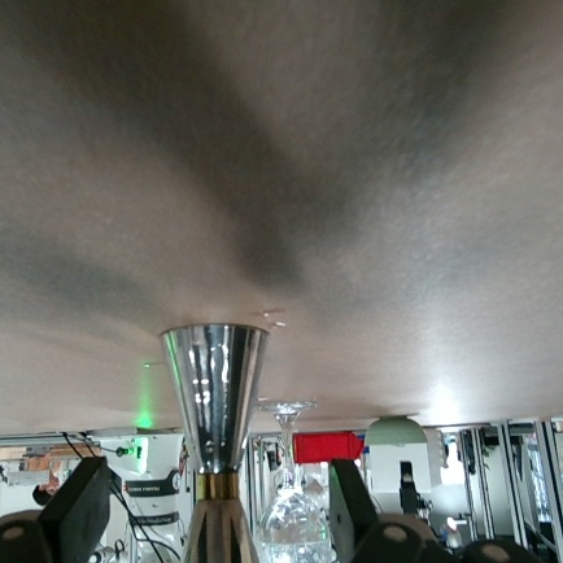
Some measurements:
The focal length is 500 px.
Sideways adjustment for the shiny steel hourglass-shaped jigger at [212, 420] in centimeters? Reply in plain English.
Laterally, the shiny steel hourglass-shaped jigger at [212, 420] lies away from the gripper tips by 0.2 centimeters left.
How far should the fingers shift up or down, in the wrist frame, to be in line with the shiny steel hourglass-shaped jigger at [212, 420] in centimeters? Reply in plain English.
In the gripper's frame, the shiny steel hourglass-shaped jigger at [212, 420]'s up/down displacement from the approach line is 2.5 centimeters up.
